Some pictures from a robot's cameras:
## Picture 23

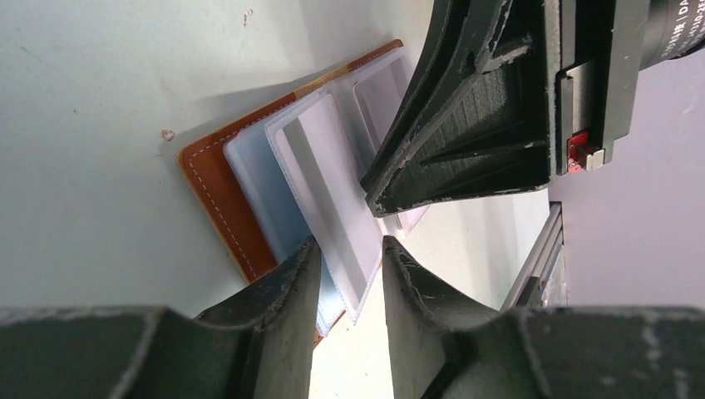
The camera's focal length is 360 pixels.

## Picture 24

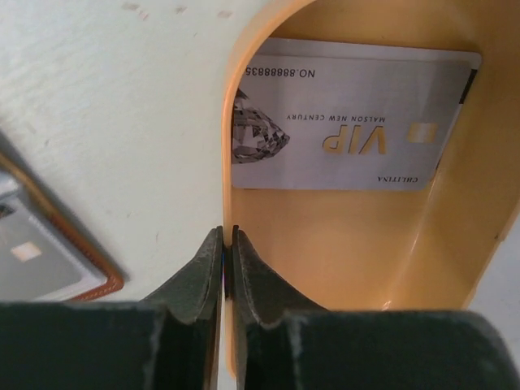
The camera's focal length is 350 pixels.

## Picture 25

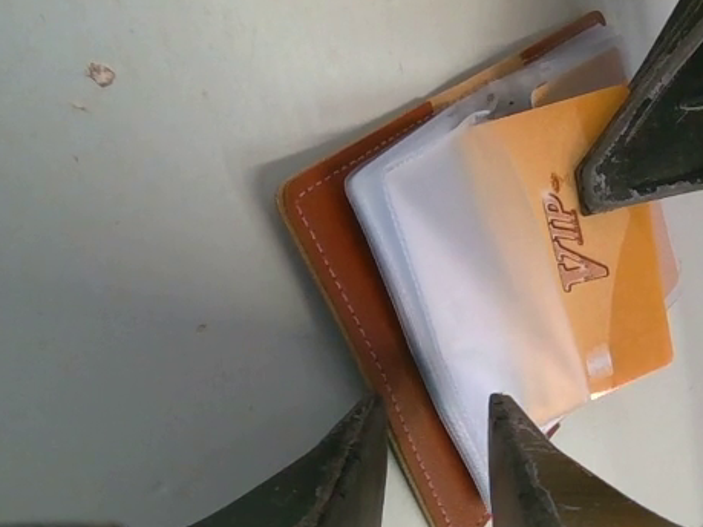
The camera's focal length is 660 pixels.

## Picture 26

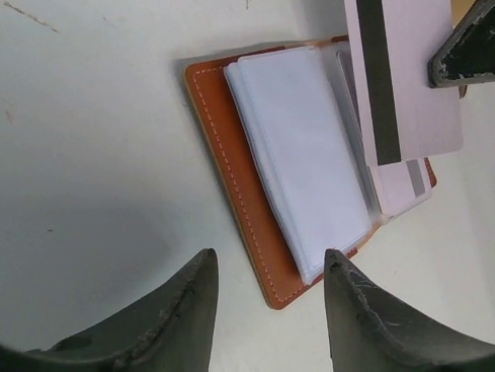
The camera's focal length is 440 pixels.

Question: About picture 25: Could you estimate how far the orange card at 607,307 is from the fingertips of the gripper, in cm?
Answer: 7.5 centimeters

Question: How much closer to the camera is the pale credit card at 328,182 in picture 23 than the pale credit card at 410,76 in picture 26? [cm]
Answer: 6.2 centimeters

